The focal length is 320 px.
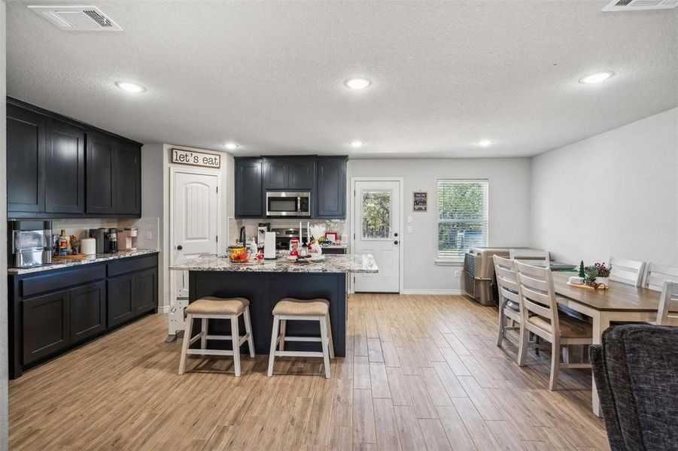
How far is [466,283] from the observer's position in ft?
18.1

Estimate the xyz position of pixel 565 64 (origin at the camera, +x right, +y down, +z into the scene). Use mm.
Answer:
(1524, -1086, 2148)

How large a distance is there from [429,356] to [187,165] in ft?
13.7

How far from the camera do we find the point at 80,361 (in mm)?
3010

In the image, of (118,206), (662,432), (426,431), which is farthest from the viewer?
(118,206)

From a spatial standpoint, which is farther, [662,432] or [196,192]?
[196,192]

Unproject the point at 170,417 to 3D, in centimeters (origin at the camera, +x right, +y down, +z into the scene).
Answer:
(-113, 129, 214)

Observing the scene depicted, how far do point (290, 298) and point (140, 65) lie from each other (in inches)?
85.4

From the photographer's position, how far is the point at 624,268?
296cm

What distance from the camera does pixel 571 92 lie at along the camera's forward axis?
8.63ft

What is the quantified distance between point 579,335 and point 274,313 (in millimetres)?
2417

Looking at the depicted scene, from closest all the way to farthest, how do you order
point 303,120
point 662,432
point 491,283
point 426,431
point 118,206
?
point 662,432, point 426,431, point 303,120, point 118,206, point 491,283

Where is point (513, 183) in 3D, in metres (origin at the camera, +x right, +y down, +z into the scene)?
(3.04, -0.73, 5.56)

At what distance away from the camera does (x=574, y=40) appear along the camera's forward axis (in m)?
1.86

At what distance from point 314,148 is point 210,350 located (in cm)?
316

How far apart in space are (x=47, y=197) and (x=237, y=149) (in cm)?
239

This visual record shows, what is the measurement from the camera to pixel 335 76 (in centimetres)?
235

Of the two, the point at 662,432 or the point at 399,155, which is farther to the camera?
the point at 399,155

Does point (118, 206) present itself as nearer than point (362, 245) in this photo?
Yes

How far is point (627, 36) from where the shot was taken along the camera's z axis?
6.00 ft

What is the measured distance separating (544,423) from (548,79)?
95.2 inches

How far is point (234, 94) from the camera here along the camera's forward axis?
2.71 metres

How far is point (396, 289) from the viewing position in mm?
5707
